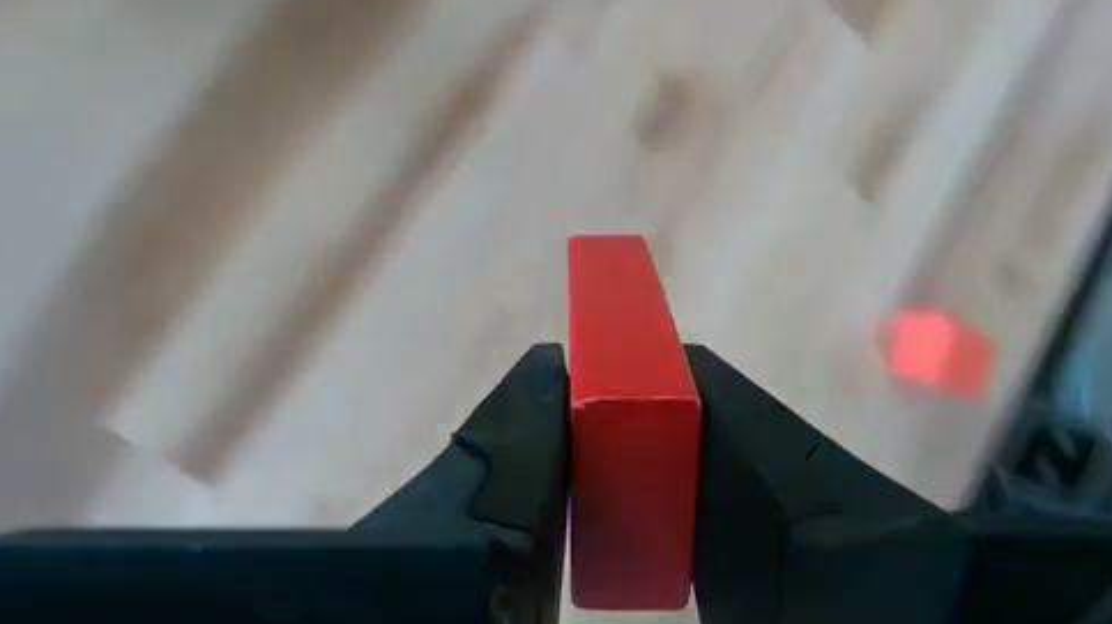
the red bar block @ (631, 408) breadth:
0.6 inches
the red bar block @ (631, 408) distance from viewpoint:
3.2 inches
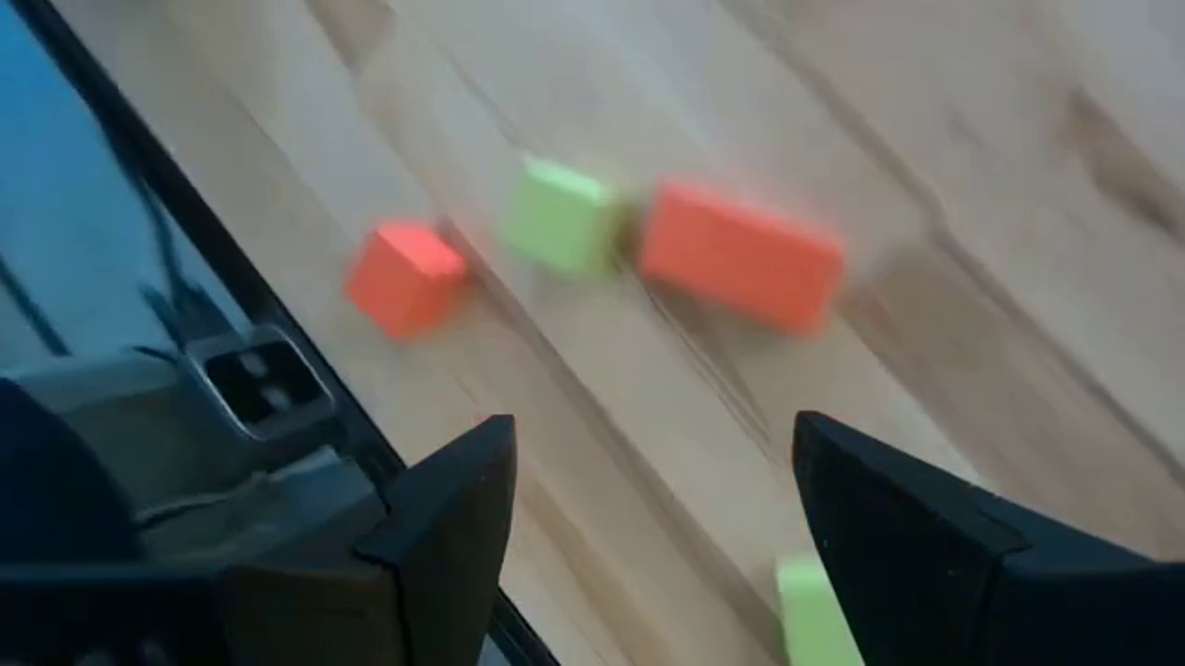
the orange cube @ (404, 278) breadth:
1.7 inches
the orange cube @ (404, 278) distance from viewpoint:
8.6 inches
